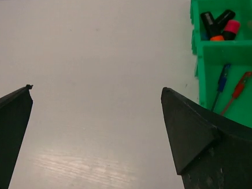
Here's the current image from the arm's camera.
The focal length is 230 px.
gap fingertips the thin blue pen at pixel (222,81): 0.38 metres
gripper approach offset of the thin red pen at pixel (239,89): 0.16 metres
end effector lateral offset to the thin red pen at pixel (239,89): 0.26 metres to the right
